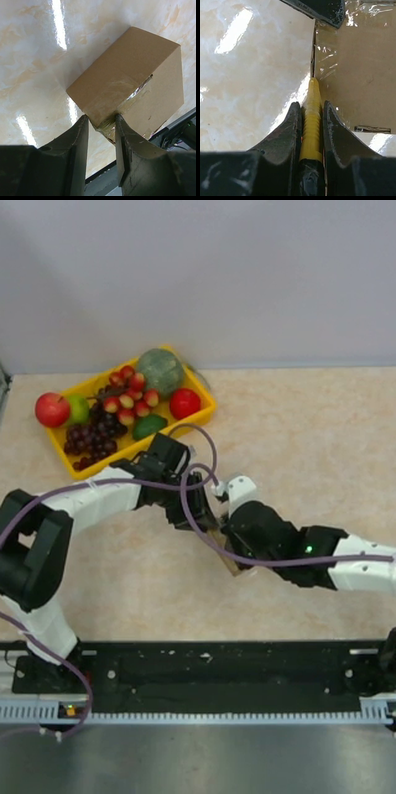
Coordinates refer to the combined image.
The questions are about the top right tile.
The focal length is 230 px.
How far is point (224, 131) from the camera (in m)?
0.261
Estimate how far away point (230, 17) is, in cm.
25.8
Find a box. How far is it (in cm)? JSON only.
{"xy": [385, 69], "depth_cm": 18.8}
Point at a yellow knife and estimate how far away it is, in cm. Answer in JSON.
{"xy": [312, 91], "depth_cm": 15.4}
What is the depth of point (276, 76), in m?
0.256
